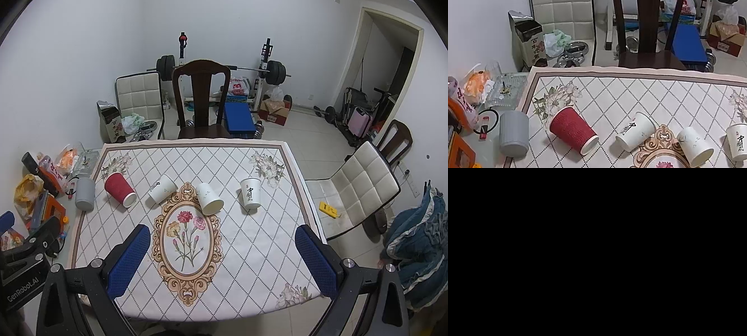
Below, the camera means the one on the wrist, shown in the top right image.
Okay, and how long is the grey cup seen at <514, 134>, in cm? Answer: 12.8 centimeters
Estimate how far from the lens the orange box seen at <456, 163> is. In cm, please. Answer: 48.4 centimeters
